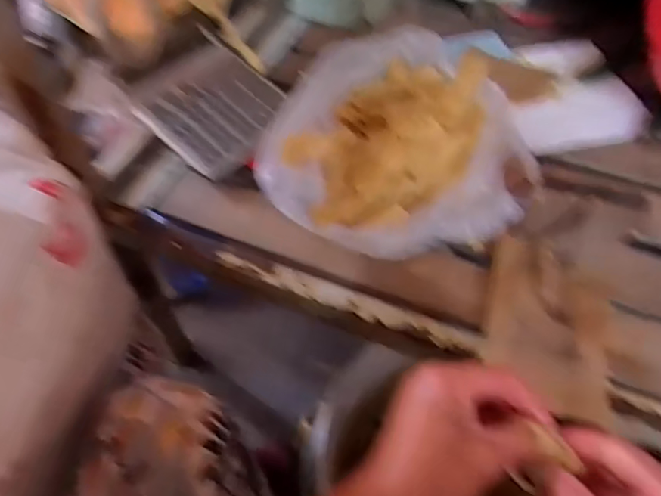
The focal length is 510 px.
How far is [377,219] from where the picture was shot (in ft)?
1.370

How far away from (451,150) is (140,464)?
0.325 m

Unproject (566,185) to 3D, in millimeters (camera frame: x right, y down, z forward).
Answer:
(177, -47, 382)

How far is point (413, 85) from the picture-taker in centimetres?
51.1

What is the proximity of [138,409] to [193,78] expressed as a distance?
352 mm

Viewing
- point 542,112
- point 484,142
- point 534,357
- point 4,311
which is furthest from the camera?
point 542,112

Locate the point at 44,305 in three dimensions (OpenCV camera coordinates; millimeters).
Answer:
(-138, 28, 247)

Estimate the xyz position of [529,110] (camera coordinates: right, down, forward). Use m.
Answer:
(0.216, -0.149, 0.554)

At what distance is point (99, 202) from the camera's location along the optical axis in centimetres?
47.1

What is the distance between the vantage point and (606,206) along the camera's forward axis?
0.373m

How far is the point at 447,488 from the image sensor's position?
0.251m

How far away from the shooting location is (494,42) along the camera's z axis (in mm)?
599

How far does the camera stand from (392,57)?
52.7 centimetres

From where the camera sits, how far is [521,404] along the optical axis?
11.38 inches

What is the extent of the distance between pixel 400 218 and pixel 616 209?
15.8 cm

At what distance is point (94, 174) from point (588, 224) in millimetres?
424

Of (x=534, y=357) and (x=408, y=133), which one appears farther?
(x=408, y=133)

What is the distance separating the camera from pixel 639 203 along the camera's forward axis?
362 millimetres

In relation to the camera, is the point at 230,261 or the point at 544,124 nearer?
the point at 230,261

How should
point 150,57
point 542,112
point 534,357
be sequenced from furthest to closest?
point 542,112, point 150,57, point 534,357

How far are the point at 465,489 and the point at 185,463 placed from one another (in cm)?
14.6

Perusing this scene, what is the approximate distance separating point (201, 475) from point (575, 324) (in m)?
0.286

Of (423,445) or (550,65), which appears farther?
(550,65)
